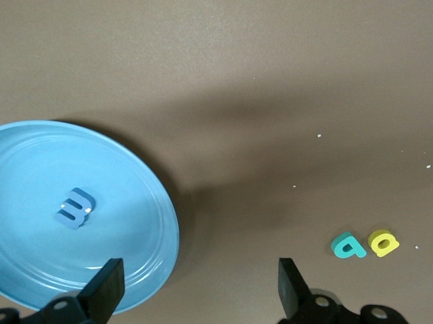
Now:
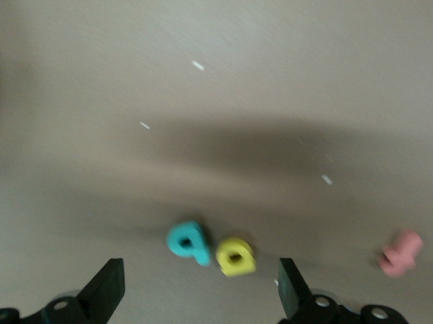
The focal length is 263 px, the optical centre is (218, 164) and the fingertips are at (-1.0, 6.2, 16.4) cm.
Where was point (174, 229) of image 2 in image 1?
[337, 243]
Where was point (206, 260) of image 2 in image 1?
[364, 252]
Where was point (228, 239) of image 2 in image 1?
[372, 232]
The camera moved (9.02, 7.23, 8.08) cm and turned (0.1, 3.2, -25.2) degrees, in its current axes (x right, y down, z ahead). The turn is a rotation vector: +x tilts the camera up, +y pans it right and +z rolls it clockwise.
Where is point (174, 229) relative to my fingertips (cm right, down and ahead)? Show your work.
Same point in image 1: (337, 243)
Lens distortion: small
Corrected for the turn = (337, 243) rotated by (-0.1, -3.2, 25.2) degrees = (276, 281)
Shift in x = 276 - 174 = 102 px
Pixels from centre = 276 - 218 = 58 px
Depth = (focal length × move right - pixels from centre × move ahead) / shift = (263 × 9.02 - 58 × 8.08) / 102 = (2372.26 - 468.64) / 102 = 1903.62 / 102 = 18.7 cm
Right of the camera = (x - centre x) × depth / focal length = (174 - 218) × 18.7 / 263 = -3.1 cm
Down from the camera = (y - centre y) × depth / focal length = (229 - 164) × 18.7 / 263 = 4.6 cm
Offset = (right, down, depth) - fingertips = (-3.1, 4.6, 18.7) - (-1.0, 6.2, 16.4) = (-2.1, -1.6, 2.3) cm
Would closing now pinch that exact spot? no
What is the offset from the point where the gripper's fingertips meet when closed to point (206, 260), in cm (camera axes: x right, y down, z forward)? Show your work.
Same point in image 1: (364, 252)
Lens distortion: small
Corrected for the turn = (364, 252) rotated by (-0.1, -3.2, 25.2) degrees = (296, 300)
Shift in x = 296 - 206 = 90 px
Pixels from centre = 296 - 218 = 78 px
Depth = (focal length × move right - pixels from centre × move ahead) / shift = (263 × 9.02 - 78 × 8.08) / 90 = (2372.26 - 630.24) / 90 = 1742.02 / 90 = 19.4 cm
Right of the camera = (x - centre x) × depth / focal length = (206 - 218) × 19.4 / 263 = -0.9 cm
Down from the camera = (y - centre y) × depth / focal length = (260 - 164) × 19.4 / 263 = 7.1 cm
Offset = (right, down, depth) - fingertips = (-0.9, 7.1, 19.4) - (-1.0, 6.2, 16.4) = (0.1, 0.9, 3.0) cm
Would closing now pinch that exact spot? no
